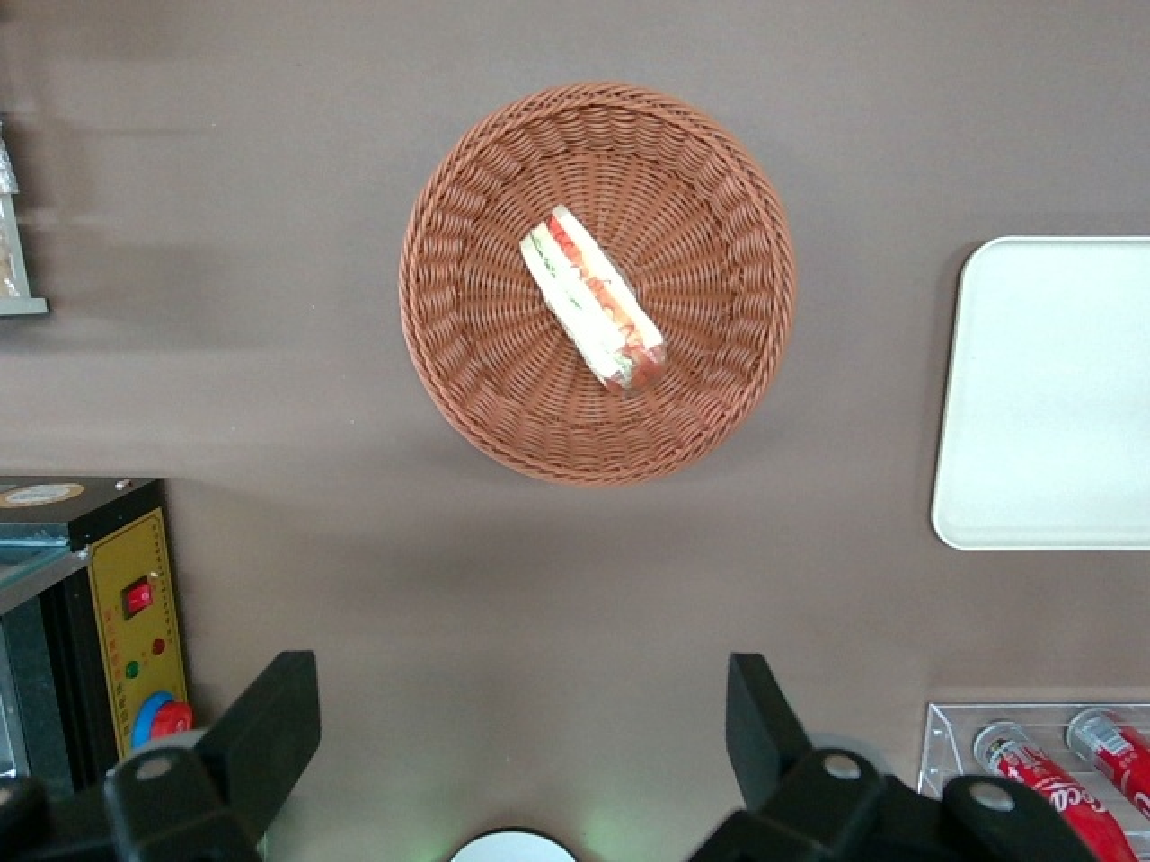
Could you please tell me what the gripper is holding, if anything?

Nothing; it's open and empty

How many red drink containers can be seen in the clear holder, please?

Two

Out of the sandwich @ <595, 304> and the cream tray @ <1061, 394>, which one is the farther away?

cream tray

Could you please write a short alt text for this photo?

Robot gripper above a table with assorted items

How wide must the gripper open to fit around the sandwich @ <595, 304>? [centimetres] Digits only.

5.3

